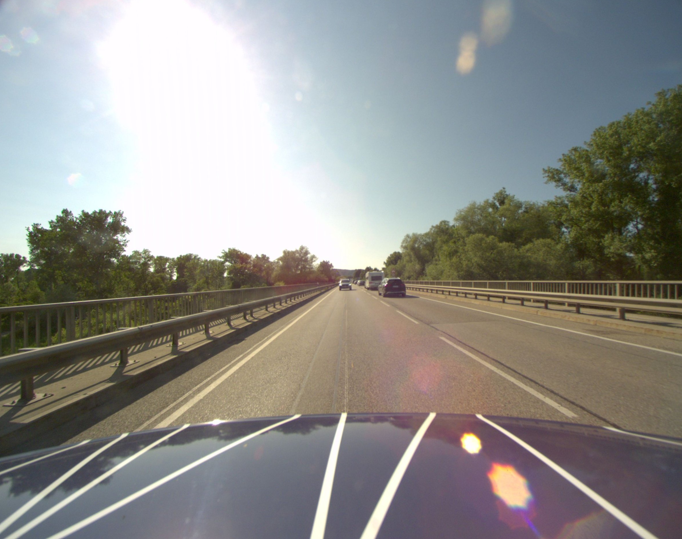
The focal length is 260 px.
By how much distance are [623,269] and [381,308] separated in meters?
56.0

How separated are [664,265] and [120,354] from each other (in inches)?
2466

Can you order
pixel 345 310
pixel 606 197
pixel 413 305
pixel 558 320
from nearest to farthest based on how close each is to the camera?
pixel 558 320 < pixel 345 310 < pixel 413 305 < pixel 606 197

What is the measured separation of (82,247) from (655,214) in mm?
116111

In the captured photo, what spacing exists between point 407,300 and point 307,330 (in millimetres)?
12929

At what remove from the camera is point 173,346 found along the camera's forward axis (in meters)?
5.69

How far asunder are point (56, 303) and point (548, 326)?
71117mm

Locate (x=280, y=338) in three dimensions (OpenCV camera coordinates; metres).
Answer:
(-1.76, 2.04, 7.64)

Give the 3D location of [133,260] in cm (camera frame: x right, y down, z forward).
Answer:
(-6049, -258, 7788)

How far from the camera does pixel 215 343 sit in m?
6.55

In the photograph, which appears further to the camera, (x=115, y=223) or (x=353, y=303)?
(x=115, y=223)

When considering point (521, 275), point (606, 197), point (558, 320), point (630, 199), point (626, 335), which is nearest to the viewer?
point (626, 335)

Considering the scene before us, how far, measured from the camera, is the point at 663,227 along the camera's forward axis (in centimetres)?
3806

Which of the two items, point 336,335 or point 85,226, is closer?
point 336,335

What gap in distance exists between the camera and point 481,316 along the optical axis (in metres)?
10.8

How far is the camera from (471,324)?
29.9ft

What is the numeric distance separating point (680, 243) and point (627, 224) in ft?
37.7

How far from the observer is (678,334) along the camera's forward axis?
5924 mm

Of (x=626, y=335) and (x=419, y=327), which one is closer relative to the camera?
(x=626, y=335)

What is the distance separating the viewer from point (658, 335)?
5.91 meters

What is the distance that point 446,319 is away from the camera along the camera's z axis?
33.9 ft

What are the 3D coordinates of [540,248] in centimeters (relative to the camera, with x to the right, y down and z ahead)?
(1684, -171, 2188)

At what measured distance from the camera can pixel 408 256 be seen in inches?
2612
